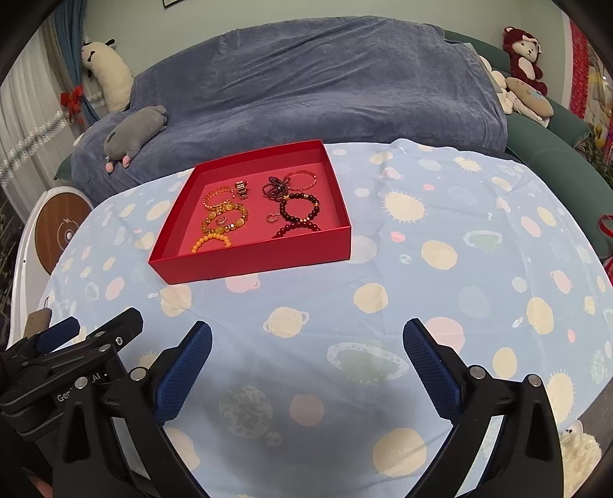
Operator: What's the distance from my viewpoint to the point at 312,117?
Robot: From the lens, the point at 312,117 is about 788 millimetres away.
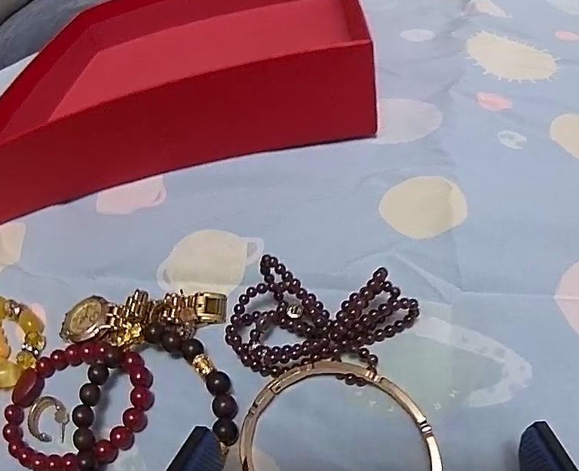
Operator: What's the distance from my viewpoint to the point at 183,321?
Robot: From the lens, the point at 183,321 is about 163 millimetres away.
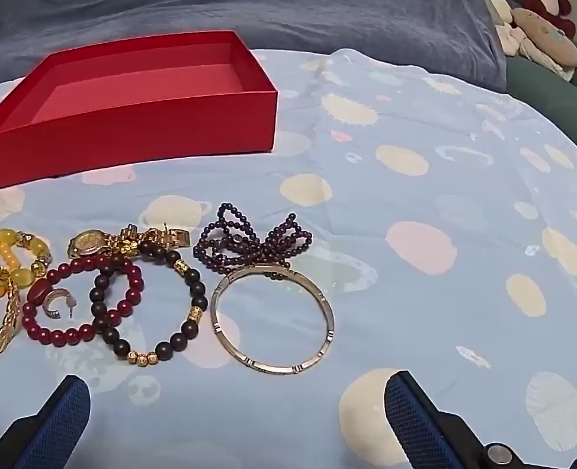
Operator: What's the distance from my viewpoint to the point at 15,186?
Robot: From the lens, the point at 15,186 is about 229 millimetres away.
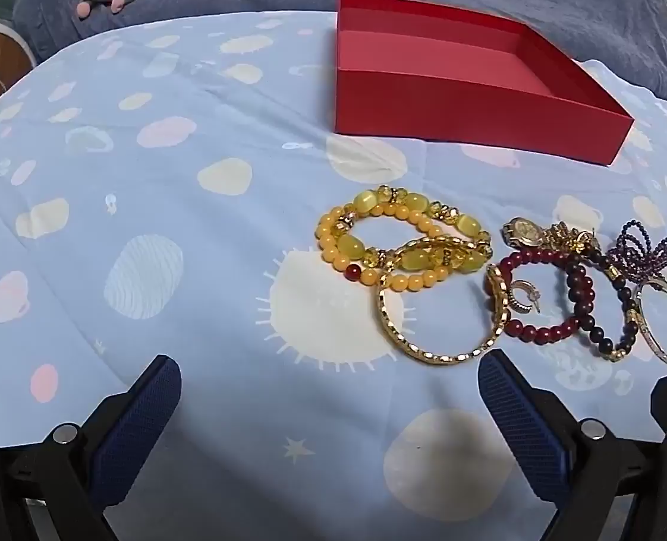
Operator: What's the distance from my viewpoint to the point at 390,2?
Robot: From the lens, the point at 390,2 is about 336 millimetres away.
